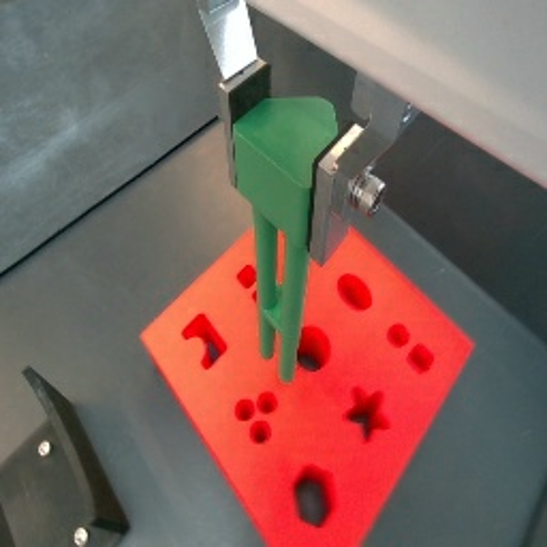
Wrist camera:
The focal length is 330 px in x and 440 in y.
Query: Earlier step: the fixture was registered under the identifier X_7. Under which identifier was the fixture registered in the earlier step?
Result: X_7
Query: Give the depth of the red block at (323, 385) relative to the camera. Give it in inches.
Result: 11.8
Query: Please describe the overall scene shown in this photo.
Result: A green part with long, slender prongs is positioned above a red board containing holes of various shapes, including a star-like one. The board rests on a dark grey surface, and a black bracket with screws is visible at the lower left. Metallic gripper parts extend into view from the top.
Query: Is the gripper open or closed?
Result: The gripper is closed on the green part.
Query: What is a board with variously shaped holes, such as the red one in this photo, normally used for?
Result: Inserting matching shaped pegs
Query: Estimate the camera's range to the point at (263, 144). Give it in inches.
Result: 5.1
